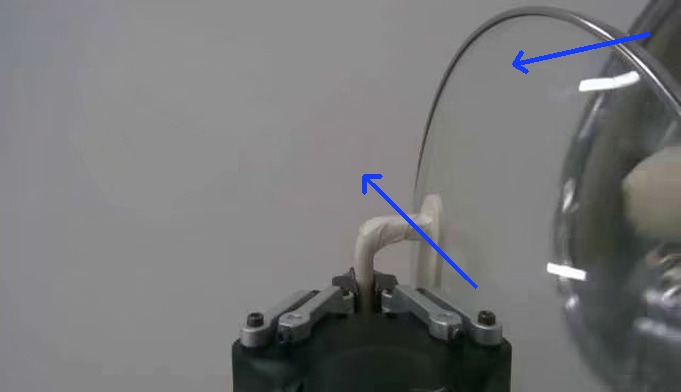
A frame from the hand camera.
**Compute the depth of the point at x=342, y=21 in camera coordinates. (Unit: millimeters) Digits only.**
548

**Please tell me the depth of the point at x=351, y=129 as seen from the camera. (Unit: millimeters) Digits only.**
551

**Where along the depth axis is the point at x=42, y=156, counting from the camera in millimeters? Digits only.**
591

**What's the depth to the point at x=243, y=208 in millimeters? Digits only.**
567

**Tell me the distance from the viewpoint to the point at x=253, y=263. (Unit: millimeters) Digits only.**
569

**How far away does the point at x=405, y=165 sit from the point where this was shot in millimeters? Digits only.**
547

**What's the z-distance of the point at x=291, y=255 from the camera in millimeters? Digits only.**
564

